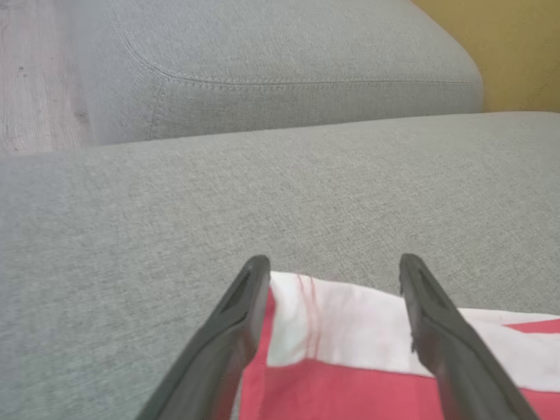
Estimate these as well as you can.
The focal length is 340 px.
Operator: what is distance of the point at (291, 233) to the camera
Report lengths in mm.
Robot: 176 millimetres
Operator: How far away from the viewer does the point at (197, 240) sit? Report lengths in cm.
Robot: 16.6 centimetres
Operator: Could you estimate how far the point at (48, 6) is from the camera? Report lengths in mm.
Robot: 1046 millimetres
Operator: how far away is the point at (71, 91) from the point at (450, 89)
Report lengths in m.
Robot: 0.786 metres
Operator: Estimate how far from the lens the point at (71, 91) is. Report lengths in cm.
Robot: 82.4 centimetres
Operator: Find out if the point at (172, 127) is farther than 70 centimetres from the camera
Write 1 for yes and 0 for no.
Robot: 0
